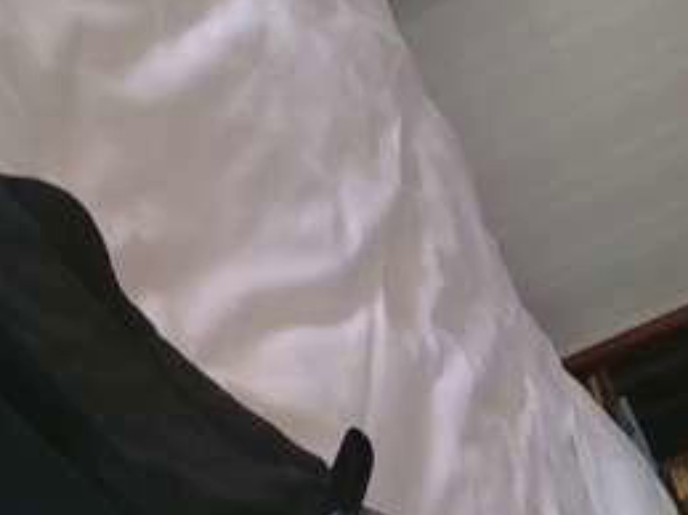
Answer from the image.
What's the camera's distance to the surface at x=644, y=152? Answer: I'd say 359.1 centimeters.
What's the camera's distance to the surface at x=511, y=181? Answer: I'd say 366.1 centimeters.
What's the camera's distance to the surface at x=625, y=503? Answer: I'd say 140.0 centimeters.
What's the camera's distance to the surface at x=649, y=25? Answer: I'd say 343.5 centimeters.
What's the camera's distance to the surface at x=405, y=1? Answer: I'd say 344.2 centimeters.
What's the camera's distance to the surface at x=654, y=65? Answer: I'd say 348.1 centimeters.
